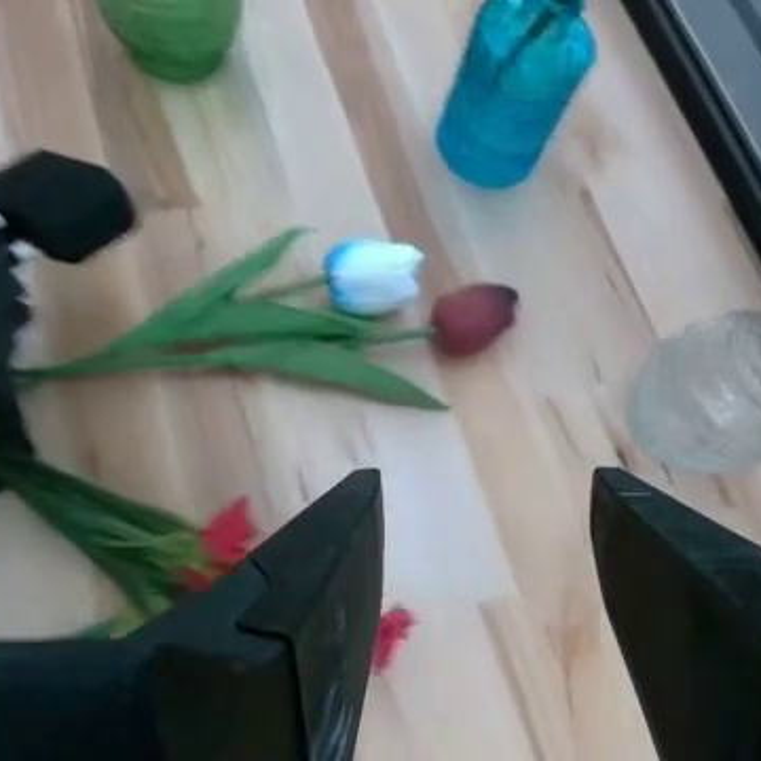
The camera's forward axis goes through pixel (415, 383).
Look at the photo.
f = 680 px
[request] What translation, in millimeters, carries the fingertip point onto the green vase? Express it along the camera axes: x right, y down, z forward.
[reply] (-134, -194, 228)
